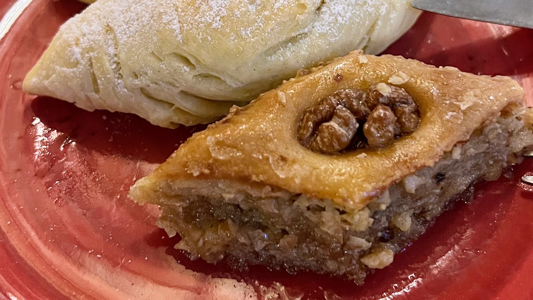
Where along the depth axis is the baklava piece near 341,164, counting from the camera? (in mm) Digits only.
167
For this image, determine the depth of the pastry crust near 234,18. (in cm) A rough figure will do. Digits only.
19
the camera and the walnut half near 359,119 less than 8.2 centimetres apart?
no
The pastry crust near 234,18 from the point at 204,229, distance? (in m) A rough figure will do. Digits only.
0.05
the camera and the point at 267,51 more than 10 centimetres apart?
yes
